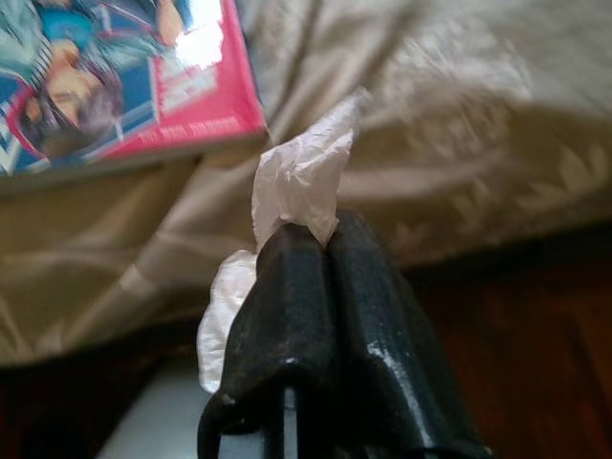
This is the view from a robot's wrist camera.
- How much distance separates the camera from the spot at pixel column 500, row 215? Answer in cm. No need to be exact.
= 25
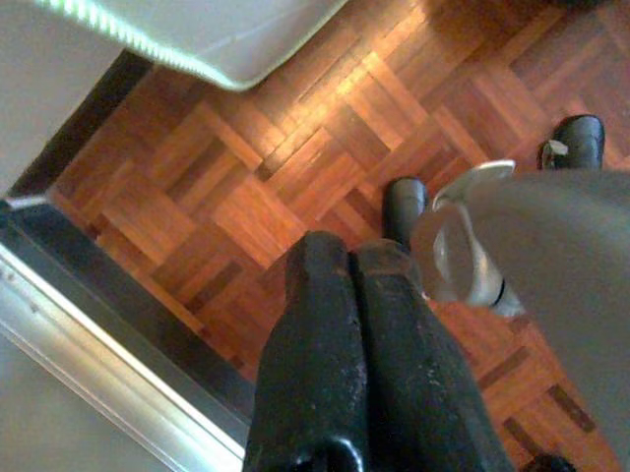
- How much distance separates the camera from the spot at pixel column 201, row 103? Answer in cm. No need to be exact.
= 62
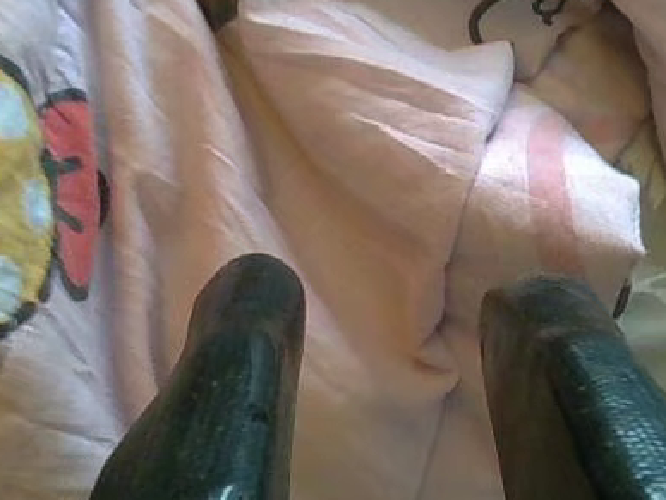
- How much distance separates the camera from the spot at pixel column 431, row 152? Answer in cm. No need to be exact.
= 20
